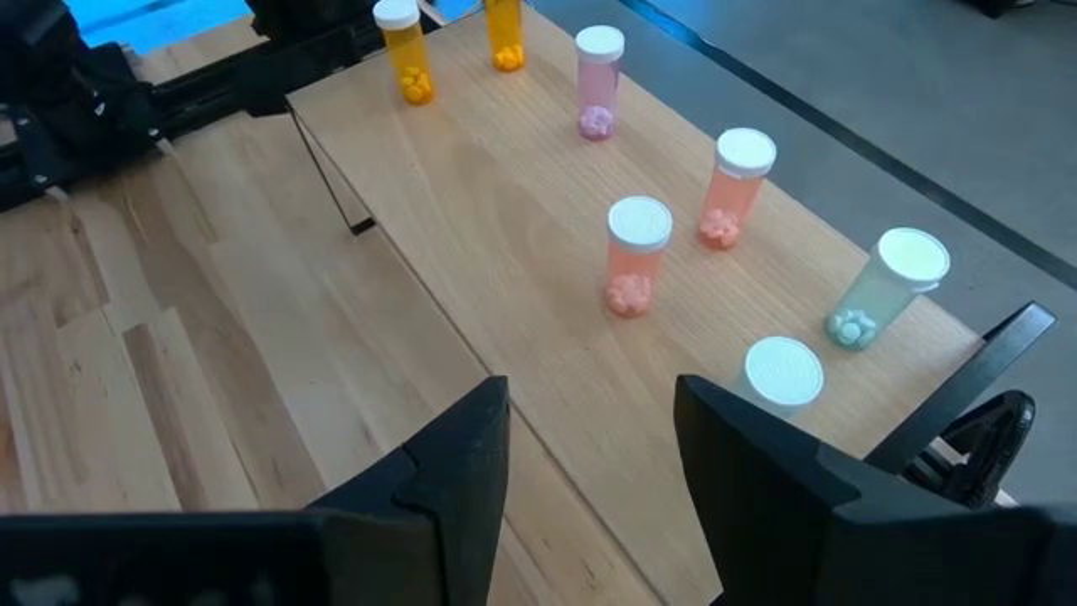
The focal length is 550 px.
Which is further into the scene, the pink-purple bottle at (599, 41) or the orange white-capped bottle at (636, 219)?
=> the pink-purple bottle
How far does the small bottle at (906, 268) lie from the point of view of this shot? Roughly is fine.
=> 21 cm
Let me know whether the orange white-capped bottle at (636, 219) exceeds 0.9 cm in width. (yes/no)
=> yes
